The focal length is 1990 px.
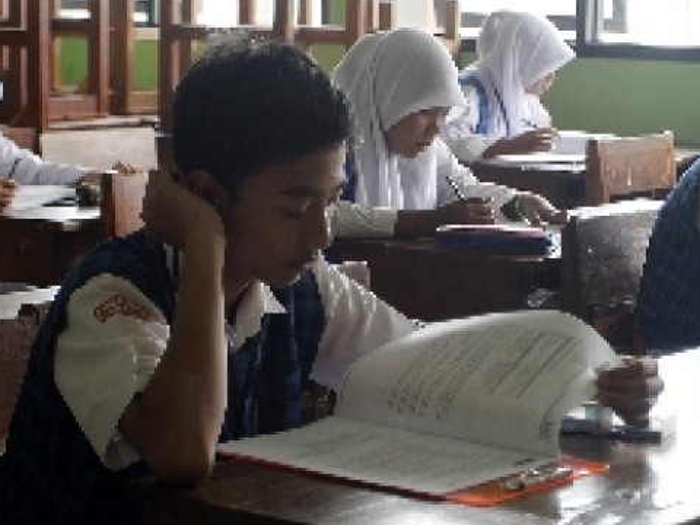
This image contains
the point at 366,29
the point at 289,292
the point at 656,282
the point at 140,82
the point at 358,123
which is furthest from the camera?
the point at 140,82

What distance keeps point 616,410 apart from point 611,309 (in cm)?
154

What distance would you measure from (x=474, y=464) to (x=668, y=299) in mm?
1642

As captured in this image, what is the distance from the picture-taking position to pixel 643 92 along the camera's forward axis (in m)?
7.10

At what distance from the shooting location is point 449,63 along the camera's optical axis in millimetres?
4455

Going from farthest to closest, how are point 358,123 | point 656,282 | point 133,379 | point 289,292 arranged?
point 358,123
point 656,282
point 289,292
point 133,379

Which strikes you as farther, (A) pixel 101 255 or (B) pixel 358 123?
(B) pixel 358 123

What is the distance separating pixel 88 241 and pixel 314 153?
259cm

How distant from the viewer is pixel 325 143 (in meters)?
1.77

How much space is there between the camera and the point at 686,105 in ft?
22.9

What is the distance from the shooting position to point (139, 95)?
7.02 metres

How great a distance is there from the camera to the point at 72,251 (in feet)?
14.0

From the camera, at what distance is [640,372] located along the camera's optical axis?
184 cm

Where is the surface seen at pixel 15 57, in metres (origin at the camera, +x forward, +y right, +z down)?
(6.95, -1.16, -0.71)

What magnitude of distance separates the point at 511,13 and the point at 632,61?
2.00 feet

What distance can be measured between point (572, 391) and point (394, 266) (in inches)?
83.5

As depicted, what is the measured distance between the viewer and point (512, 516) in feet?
5.00

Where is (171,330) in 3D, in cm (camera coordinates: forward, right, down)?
(172, -15, 6)

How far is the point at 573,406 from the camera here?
1.73m

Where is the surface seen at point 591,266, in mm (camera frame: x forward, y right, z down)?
(3280, 399, 6)

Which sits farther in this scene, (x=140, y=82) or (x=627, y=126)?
(x=140, y=82)

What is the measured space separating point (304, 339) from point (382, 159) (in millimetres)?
2456

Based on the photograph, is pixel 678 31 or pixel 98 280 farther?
pixel 678 31
